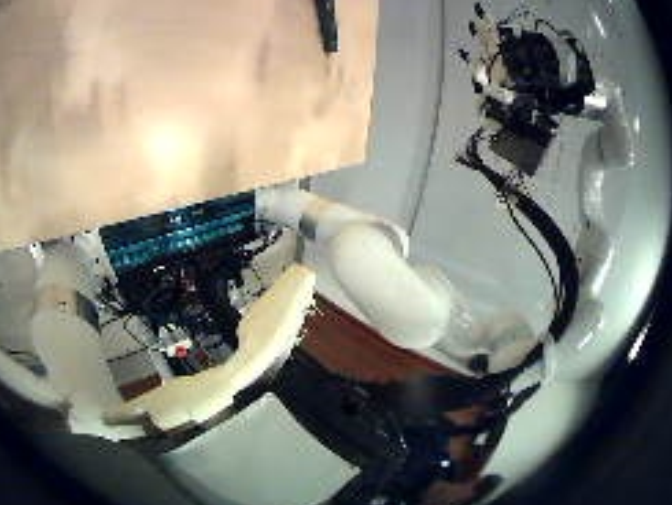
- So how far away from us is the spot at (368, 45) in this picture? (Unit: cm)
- 42.2 cm
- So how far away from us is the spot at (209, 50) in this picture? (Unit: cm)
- 15.8 cm
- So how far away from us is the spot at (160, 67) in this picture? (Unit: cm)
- 12.5 cm
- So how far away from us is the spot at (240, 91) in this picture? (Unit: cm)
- 23.5 cm
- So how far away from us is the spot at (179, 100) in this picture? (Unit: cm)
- 17.4 cm
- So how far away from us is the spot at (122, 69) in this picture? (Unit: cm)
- 9.1 cm
